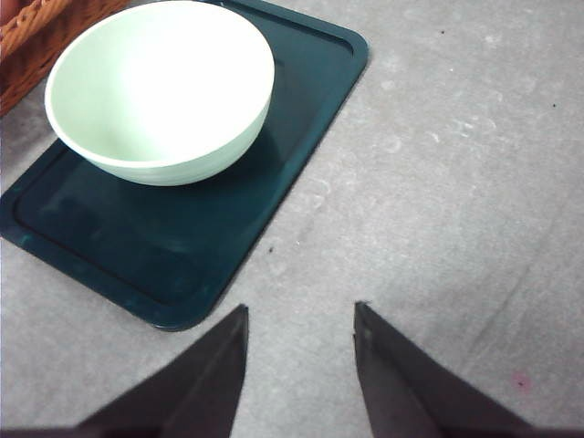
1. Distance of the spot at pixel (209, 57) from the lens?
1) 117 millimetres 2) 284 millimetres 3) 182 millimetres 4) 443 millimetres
2)
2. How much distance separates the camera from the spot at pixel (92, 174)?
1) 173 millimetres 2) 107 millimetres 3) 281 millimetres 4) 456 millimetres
3)
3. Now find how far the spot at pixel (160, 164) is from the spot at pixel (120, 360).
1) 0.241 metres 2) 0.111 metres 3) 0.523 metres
2)
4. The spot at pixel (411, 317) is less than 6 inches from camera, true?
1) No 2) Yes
1)
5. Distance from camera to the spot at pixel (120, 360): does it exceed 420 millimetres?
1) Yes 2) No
2)
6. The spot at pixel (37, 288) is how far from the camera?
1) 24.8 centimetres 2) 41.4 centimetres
1)
